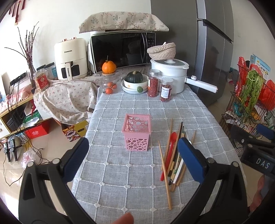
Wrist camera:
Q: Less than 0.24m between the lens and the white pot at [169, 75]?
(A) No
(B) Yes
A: A
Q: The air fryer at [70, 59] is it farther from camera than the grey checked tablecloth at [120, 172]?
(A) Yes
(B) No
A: A
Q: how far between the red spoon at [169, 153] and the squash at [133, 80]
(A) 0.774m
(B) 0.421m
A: B
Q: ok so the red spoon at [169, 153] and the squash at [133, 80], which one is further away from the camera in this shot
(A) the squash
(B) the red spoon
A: A
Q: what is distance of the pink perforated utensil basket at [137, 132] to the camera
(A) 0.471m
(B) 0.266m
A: B
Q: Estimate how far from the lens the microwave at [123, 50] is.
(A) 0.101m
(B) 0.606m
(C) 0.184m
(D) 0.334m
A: B
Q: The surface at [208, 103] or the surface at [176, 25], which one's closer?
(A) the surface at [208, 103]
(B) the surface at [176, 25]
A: B
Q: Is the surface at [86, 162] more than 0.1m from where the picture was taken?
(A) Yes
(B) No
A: A
